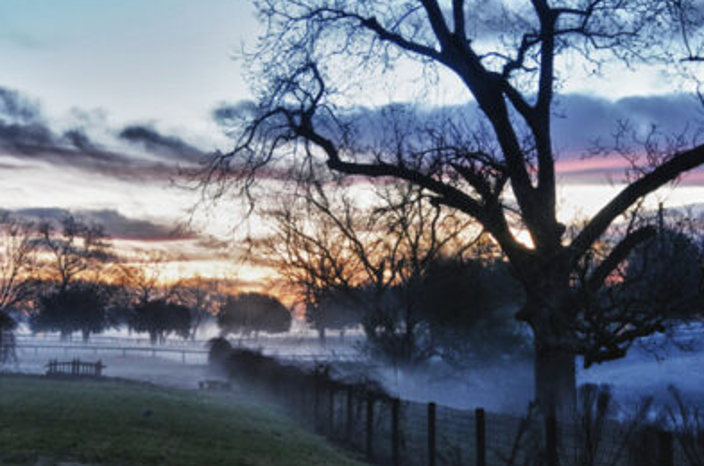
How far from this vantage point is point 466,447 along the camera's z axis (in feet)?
54.1

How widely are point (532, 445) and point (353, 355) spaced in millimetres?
29485

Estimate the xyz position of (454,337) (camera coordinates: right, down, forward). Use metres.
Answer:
(4.26, 4.35, 31.40)

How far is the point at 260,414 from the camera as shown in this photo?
917 inches

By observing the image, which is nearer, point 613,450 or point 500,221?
point 613,450

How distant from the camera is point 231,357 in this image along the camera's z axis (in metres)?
42.1

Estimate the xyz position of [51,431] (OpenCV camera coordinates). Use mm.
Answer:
(-5938, 3892, 14704)

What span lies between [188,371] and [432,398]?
31746mm

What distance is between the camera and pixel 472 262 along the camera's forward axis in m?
30.6

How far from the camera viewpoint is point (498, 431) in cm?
1145

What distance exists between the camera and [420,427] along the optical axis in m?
17.9

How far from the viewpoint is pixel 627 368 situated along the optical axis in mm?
50311

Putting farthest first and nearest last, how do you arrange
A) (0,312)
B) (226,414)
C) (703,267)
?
(0,312)
(226,414)
(703,267)

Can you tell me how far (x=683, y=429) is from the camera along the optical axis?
280 inches

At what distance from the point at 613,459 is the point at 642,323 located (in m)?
4.20

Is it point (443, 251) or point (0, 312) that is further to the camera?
point (0, 312)

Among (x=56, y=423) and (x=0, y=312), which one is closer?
(x=56, y=423)

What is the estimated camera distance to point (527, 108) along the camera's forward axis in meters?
14.8

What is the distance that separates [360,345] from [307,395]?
10939 mm

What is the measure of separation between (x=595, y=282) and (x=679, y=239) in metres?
1.64

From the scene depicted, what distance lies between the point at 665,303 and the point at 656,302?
0.49ft

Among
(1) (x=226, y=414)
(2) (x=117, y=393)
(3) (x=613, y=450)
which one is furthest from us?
(2) (x=117, y=393)

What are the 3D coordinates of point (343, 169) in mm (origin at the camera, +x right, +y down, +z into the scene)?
(-194, -1373, 15837)
